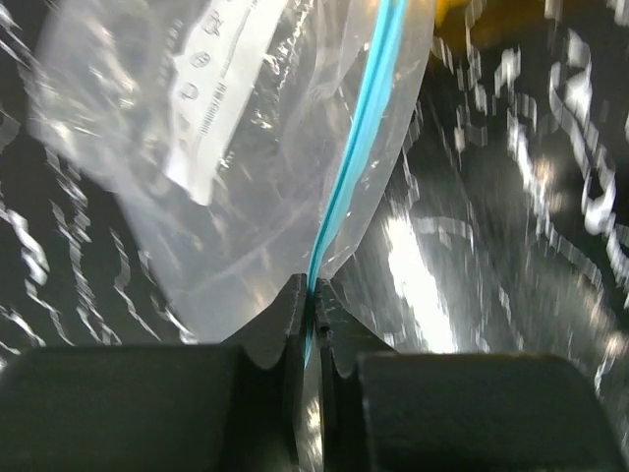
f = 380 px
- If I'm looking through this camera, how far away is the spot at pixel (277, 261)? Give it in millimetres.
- 262 mm
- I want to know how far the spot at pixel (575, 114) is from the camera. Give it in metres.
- 0.25 m
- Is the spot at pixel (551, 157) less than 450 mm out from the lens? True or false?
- True
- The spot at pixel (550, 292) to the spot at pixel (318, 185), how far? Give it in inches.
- 7 in
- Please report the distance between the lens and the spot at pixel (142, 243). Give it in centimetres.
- 27 cm
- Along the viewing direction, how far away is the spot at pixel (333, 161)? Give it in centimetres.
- 26 cm
